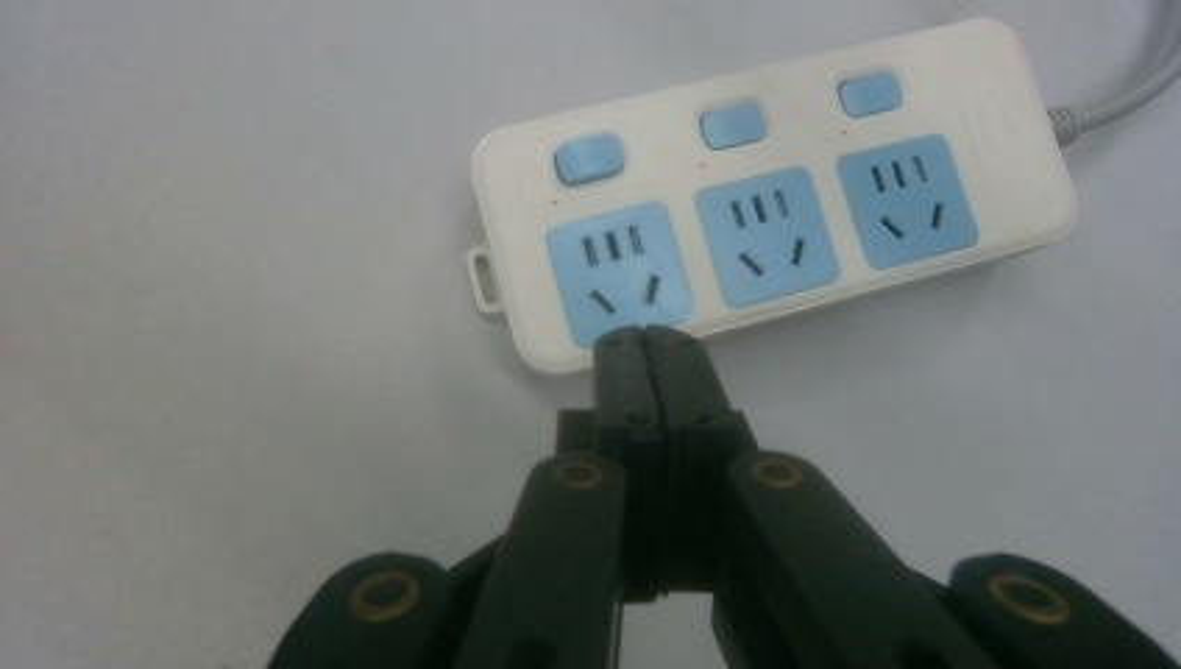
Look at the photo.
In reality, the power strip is 70 millimeters wide.
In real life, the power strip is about 177 millimeters long.
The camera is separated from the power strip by 169 millimeters.
